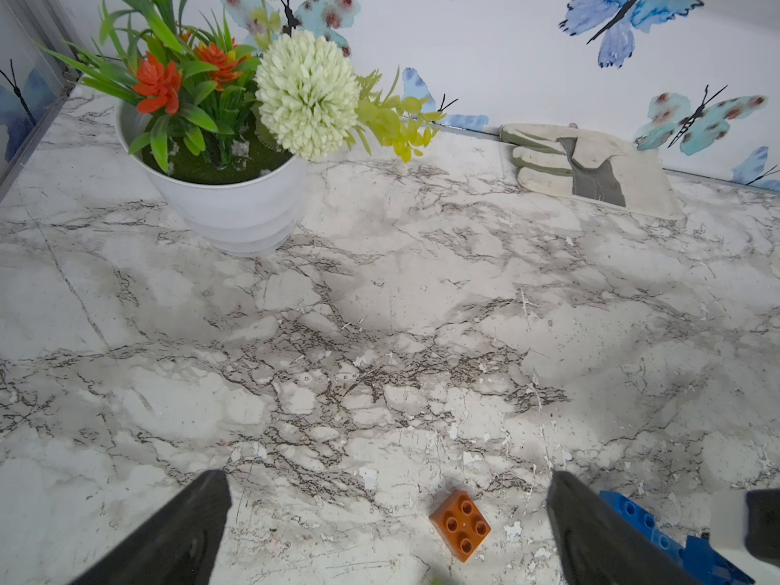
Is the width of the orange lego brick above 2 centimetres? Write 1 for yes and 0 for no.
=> 1
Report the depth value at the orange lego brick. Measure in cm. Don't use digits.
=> twenty-four centimetres
